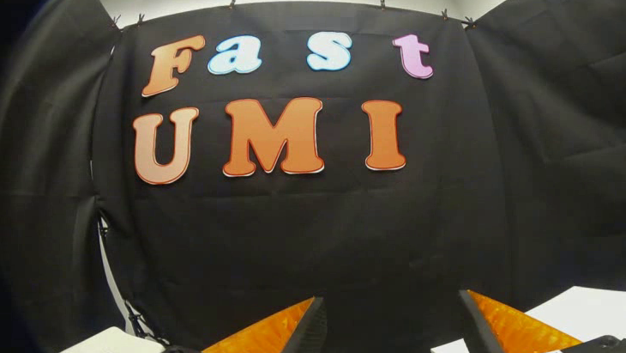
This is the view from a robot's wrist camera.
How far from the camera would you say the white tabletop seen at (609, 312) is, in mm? 275
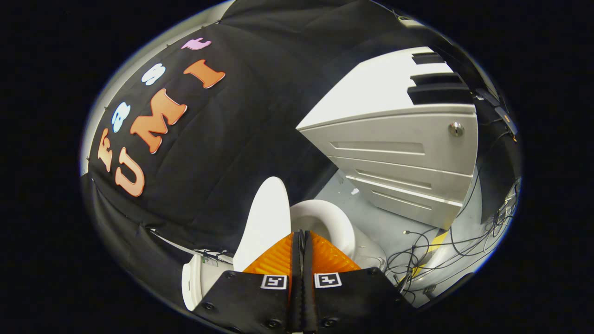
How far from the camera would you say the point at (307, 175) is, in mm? 1252
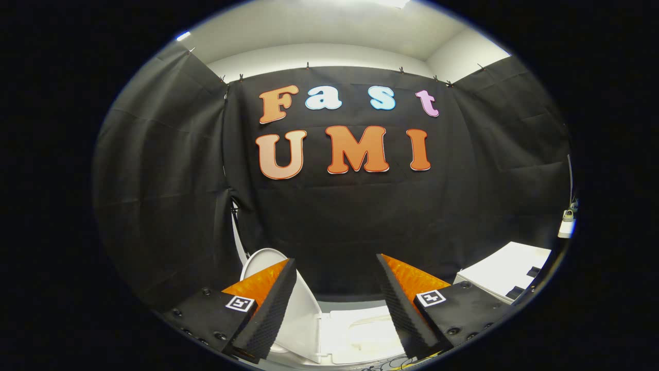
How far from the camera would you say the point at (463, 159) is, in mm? 1084
